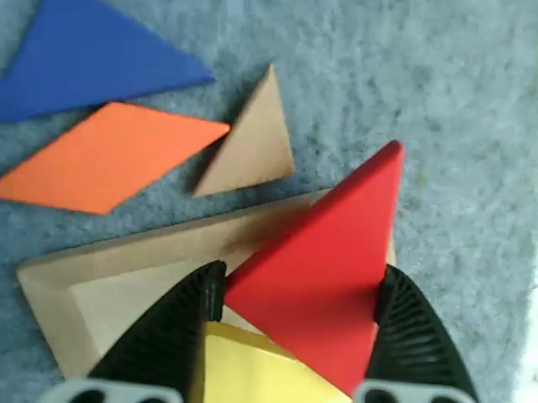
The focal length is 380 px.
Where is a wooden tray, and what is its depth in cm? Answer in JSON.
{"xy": [118, 251], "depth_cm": 11.8}
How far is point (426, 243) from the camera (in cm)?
14.4
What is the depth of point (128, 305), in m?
0.129
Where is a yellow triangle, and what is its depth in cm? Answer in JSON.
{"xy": [253, 370], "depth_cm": 13.5}
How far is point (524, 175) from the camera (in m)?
0.143
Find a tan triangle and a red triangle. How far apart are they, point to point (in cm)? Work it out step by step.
Tan triangle: pixel (247, 143), depth ≈ 11.4 cm
Red triangle: pixel (337, 235), depth ≈ 10.3 cm
Difference across the image ≈ 3.7 cm
Depth difference = 11.4 − 10.3 = 1.1 cm
Distance = √(difference across the image² + depth difference²) = √(3.7² + 1.1²) = 3.9 cm
